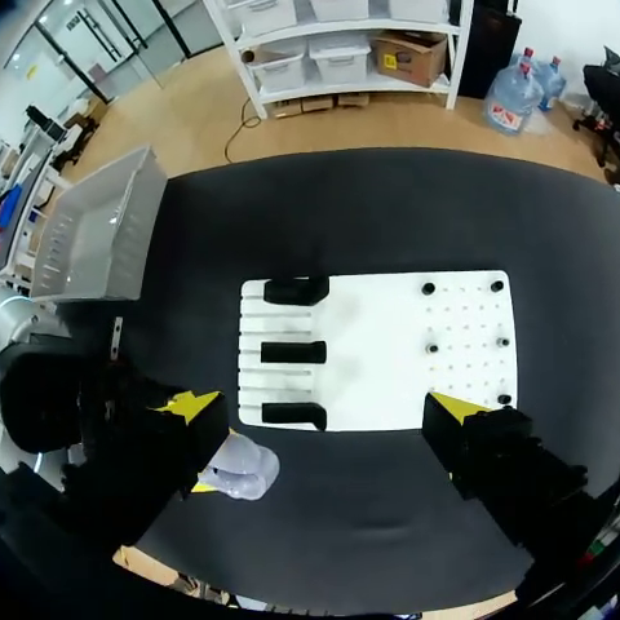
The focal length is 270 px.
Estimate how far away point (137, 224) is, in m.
0.304
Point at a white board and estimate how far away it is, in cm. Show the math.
Location: (380, 326)
Opposite edges: (374, 275), (379, 429)
Span in pixels = sqrt((379 - 374)^2 + (429 - 275)^2) = 154 px
Actual span ≈ 15.5 cm
Distance = focal length * actual span / span in pixels = 270 * 15.5 / 154 = 27.2 cm
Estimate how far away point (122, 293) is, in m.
0.281
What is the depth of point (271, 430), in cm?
25.9
